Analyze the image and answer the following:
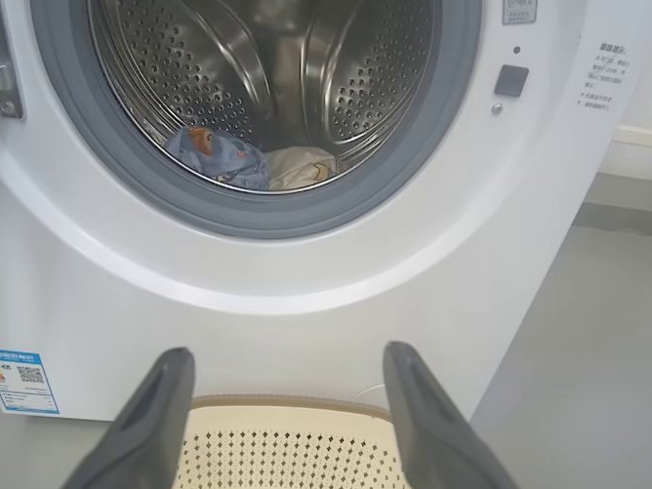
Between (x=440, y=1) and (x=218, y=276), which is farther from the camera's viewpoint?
(x=218, y=276)

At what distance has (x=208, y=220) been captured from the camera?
16.96 inches

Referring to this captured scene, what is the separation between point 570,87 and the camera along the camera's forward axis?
0.364m

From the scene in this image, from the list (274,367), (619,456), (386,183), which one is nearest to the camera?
(386,183)

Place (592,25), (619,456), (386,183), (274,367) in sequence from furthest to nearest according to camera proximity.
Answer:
(619,456), (274,367), (386,183), (592,25)

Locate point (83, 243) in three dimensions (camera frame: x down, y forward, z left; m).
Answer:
(0.000, 0.421, 0.221)

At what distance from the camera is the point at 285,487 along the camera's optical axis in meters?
0.530

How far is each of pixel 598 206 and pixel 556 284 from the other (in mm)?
424

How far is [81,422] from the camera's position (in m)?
0.575

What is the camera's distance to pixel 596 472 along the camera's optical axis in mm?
621

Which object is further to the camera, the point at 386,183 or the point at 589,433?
the point at 589,433

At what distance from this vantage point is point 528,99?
15.06 inches

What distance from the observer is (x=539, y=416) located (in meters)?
0.697

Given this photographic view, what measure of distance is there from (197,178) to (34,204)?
141mm

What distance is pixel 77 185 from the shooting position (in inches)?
15.78

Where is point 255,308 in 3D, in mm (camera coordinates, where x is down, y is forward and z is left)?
(66, 470, 71)

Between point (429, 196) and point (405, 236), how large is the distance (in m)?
0.044

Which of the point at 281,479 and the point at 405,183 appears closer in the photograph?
the point at 405,183

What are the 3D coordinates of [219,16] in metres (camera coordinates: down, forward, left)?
(-0.295, 0.626, 0.139)

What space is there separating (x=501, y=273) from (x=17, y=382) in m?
0.534

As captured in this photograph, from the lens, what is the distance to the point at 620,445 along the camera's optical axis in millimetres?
670

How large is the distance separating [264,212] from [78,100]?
6.84 inches

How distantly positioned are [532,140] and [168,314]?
364mm
